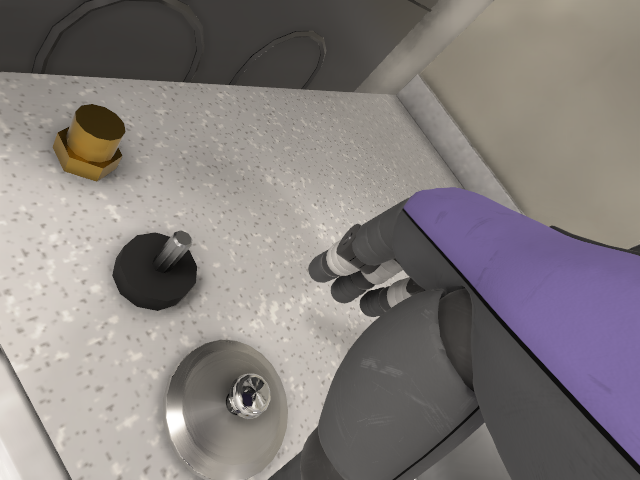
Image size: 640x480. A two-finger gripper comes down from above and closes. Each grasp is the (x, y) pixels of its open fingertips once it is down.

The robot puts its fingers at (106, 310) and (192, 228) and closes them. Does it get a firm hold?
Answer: Yes

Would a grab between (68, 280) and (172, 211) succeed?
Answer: No

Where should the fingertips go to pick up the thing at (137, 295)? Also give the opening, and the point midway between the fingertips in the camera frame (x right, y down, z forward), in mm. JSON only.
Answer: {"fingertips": [[106, 230], [207, 302]], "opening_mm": 62, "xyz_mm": [-83, 15, 211]}

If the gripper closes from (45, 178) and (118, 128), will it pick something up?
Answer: Yes

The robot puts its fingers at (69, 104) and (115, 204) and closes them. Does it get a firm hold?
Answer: Yes

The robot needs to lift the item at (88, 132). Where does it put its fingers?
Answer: [[30, 128], [136, 172]]

